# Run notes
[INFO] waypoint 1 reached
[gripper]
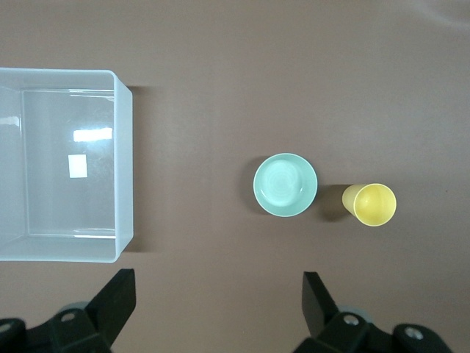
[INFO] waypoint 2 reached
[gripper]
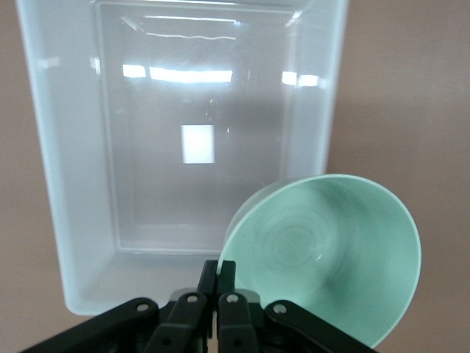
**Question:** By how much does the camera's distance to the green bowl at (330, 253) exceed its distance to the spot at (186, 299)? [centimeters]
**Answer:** 9.9 cm

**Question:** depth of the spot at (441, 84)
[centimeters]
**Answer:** 32.9 cm

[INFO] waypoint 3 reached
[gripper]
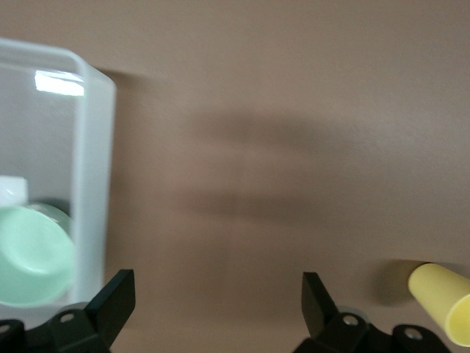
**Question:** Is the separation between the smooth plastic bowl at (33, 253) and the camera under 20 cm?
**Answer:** nope

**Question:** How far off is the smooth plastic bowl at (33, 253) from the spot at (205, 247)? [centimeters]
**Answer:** 21.1 cm

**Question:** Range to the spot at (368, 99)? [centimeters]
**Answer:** 34.7 cm

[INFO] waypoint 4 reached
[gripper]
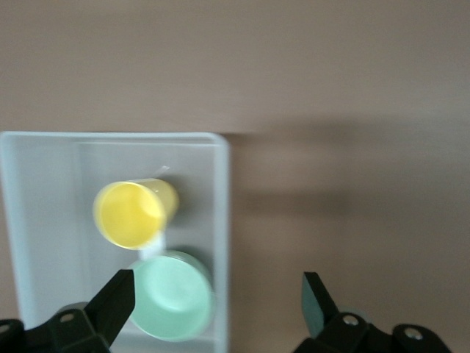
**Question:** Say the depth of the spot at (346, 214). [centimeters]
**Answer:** 36.9 cm

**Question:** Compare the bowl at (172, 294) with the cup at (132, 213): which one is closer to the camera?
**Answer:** the cup

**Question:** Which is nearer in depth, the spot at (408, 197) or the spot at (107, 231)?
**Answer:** the spot at (107, 231)

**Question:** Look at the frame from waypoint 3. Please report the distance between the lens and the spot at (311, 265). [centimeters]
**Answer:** 39.0 cm

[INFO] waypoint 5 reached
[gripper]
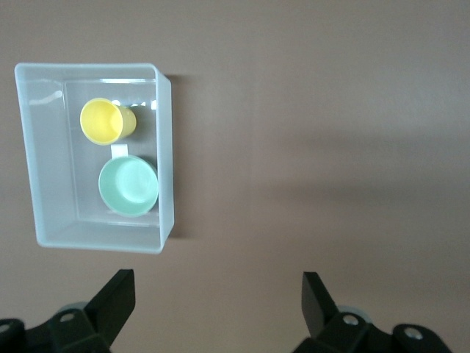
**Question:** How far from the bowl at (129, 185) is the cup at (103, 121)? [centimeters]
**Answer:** 13.7 cm

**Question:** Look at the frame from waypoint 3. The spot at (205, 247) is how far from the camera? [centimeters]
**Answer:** 37.1 cm

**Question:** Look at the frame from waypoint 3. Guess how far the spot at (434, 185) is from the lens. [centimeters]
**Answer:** 38.0 cm

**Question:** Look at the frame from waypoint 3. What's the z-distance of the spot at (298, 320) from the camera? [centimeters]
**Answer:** 40.8 cm

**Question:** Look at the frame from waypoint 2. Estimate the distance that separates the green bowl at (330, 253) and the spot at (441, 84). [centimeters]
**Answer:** 26.1 cm

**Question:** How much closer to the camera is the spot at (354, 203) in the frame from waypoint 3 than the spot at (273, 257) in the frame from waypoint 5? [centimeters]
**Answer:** 22.7 cm

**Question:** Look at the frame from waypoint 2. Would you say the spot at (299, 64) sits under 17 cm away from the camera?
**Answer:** nope

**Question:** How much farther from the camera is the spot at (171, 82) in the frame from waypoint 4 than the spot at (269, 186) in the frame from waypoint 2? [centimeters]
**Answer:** 18.8 cm

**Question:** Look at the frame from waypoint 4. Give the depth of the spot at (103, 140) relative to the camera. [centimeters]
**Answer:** 38.5 cm

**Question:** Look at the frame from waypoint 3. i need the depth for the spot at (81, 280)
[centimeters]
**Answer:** 29.1 cm

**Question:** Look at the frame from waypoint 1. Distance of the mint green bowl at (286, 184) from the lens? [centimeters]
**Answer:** 57.8 cm

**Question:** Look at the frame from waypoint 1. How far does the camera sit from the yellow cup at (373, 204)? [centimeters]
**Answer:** 52.3 cm

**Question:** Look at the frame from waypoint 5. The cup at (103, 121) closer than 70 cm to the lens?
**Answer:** yep

